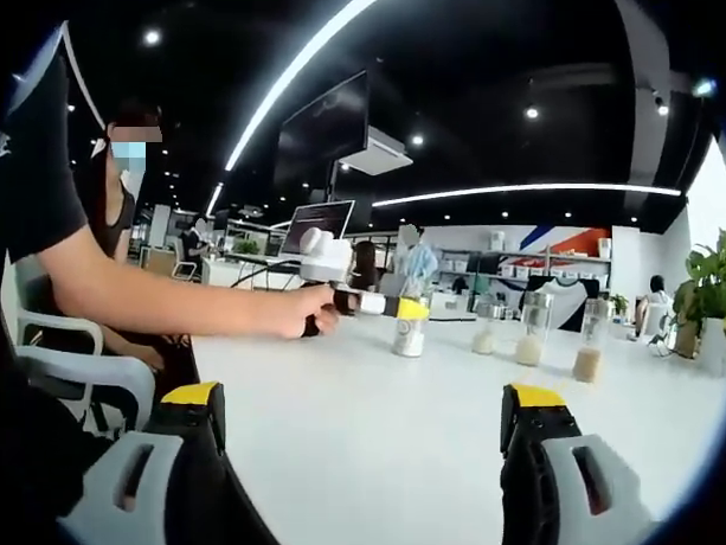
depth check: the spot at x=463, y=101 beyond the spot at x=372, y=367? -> yes
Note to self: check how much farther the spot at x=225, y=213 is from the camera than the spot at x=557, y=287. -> about 2.88 metres
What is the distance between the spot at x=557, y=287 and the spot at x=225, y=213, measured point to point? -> about 4.57 metres
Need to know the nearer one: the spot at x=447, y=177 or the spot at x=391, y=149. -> the spot at x=391, y=149
